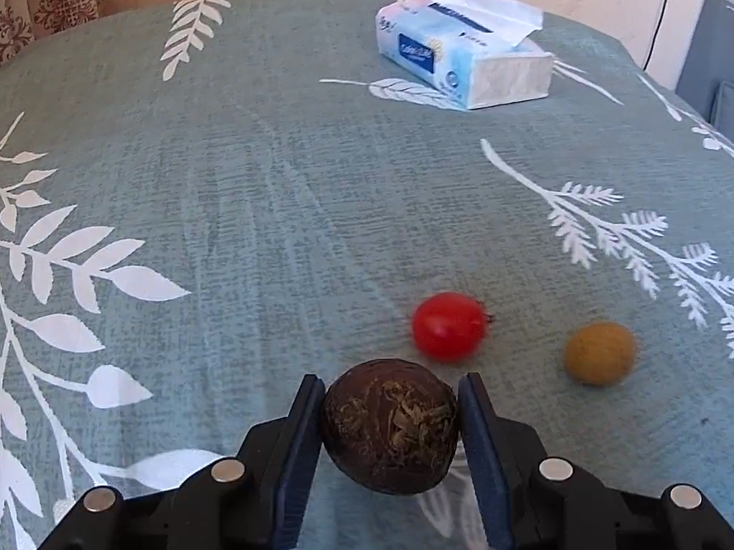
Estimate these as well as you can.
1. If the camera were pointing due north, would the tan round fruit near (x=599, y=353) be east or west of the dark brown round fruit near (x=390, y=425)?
East
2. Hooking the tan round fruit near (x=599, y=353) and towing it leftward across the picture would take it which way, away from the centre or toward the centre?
Toward the centre
